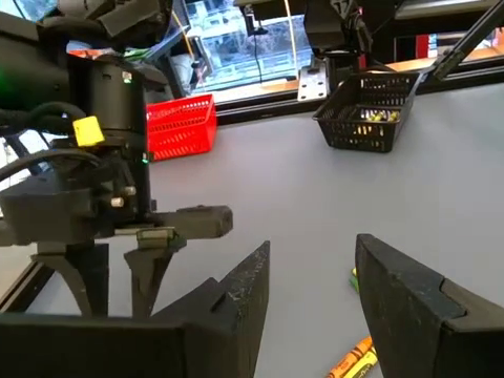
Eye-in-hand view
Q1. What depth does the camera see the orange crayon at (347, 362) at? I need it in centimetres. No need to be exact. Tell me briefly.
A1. Seen from the camera, the orange crayon at (347, 362) lies at a depth of 24 cm.

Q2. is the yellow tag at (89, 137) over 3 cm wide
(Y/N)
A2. N

